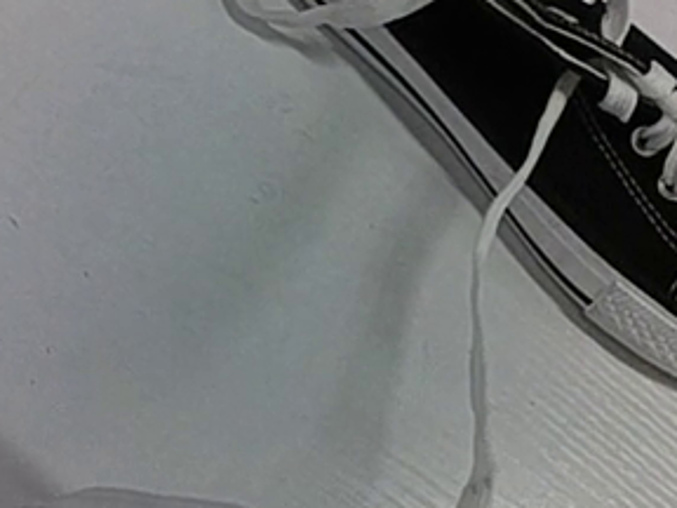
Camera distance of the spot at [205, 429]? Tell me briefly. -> In camera coordinates, the spot at [205, 429] has a depth of 0.21 meters.
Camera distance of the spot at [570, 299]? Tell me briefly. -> In camera coordinates, the spot at [570, 299] has a depth of 0.24 meters.
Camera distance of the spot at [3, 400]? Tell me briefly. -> In camera coordinates, the spot at [3, 400] has a depth of 0.21 meters.
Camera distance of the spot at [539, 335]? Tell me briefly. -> In camera coordinates, the spot at [539, 335] has a depth of 0.24 meters.
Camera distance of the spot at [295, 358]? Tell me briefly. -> In camera coordinates, the spot at [295, 358] has a depth of 0.23 meters.
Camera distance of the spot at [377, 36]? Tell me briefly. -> In camera coordinates, the spot at [377, 36] has a depth of 0.25 meters.
